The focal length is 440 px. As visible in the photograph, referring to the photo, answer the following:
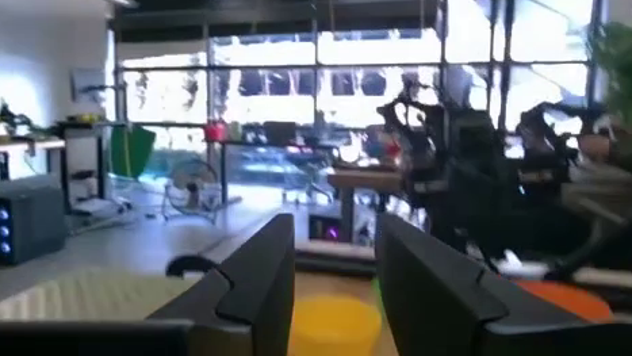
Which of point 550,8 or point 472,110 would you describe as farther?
point 550,8

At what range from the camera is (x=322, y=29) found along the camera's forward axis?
14.481 feet

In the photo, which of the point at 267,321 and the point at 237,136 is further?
the point at 237,136

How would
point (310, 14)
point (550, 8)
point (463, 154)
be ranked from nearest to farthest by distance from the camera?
point (463, 154) → point (550, 8) → point (310, 14)

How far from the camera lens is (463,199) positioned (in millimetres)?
577

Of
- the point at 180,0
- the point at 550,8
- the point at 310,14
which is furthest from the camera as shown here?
the point at 180,0

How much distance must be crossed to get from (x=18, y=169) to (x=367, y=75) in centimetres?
338.7

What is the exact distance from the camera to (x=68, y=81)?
15.271ft

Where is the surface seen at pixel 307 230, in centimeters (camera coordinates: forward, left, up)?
(308.2, 5.9, -36.6)

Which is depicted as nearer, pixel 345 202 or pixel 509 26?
pixel 345 202

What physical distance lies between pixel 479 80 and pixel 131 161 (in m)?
3.887

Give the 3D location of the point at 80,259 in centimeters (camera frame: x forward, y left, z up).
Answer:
(336.9, 184.4, -63.6)

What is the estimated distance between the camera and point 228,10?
468.9cm

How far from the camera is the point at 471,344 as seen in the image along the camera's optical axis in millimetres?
62

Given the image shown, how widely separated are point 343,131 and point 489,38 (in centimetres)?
159.9

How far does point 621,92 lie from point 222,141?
4.661m

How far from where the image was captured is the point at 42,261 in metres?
3.276

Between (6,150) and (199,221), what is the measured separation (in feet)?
6.157

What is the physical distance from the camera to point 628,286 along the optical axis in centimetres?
73.6

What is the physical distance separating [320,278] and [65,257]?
10.832 feet

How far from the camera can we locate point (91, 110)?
16.063ft

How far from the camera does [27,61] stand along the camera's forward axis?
168.57 inches

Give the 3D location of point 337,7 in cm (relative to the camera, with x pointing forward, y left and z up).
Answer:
(433.3, -21.6, 171.0)
